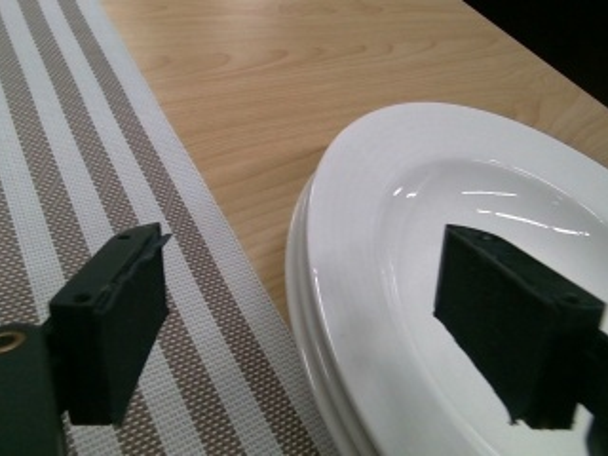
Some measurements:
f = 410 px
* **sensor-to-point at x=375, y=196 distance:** 15.9 cm
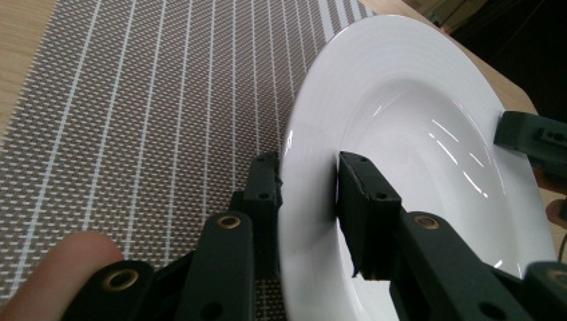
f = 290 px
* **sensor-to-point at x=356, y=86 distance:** 11.3 cm
